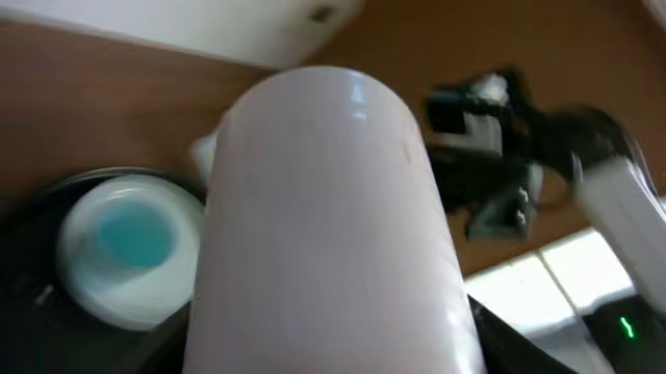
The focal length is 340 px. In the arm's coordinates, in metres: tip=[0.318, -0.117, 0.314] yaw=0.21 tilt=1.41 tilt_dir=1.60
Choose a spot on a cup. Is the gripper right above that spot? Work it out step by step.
Cup: pixel (324, 229)
Spot straight below the gripper: (330, 307)
Offset right in the image ≈ -0.027 m
Offset up in the image ≈ -0.003 m
Image right, in the arm's axes = (cos(yaw), sin(yaw)) = (cos(0.21), sin(0.21)) = (0.978, 0.208)
Image up, in the arm's axes = (-sin(yaw), cos(yaw)) = (-0.208, 0.978)
Move = offset right × image right + offset up × image up = -0.027 × (0.978, 0.208) + (-0.003) × (-0.208, 0.978) = (-0.026, -0.009) m
Goal = tip + move = (0.318, -0.117) + (-0.026, -0.009) = (0.292, -0.126) m
Length of the move = √((-0.026)² + (-0.009)²) = 0.028 m
Lined up (within 0.02 m)? 0.028 ≥ 0.02, so no
